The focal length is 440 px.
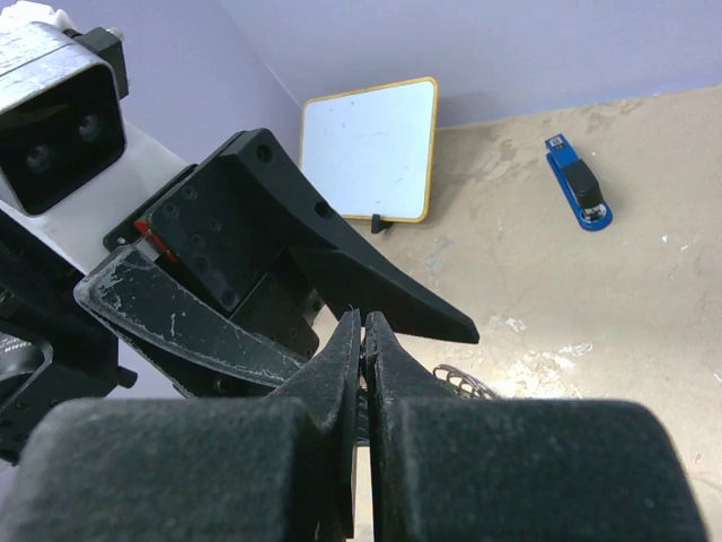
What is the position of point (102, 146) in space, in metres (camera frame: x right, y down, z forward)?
(-0.090, -0.044, 0.149)

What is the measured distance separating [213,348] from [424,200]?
54.8cm

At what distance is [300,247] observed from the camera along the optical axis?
0.613 feet

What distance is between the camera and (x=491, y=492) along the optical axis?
0.099 ft

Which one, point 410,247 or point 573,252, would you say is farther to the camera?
point 410,247

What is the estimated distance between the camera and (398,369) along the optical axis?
9.5 centimetres

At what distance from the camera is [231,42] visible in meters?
0.784

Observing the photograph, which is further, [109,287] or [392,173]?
[392,173]

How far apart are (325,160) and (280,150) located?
634mm

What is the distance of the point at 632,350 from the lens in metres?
0.434

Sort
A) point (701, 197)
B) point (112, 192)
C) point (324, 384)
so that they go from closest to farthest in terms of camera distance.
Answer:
1. point (324, 384)
2. point (112, 192)
3. point (701, 197)

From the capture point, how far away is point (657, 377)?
16.16 inches

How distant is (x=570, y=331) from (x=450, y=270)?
18.4cm

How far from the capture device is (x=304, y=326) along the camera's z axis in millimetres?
210

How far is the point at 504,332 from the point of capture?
1.708 feet

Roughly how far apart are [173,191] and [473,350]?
1.430 ft

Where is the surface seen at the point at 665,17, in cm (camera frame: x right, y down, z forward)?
(34.5, -30.2, 50.9)

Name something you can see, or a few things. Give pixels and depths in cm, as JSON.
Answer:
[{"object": "blue stapler", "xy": [578, 186], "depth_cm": 50.1}]
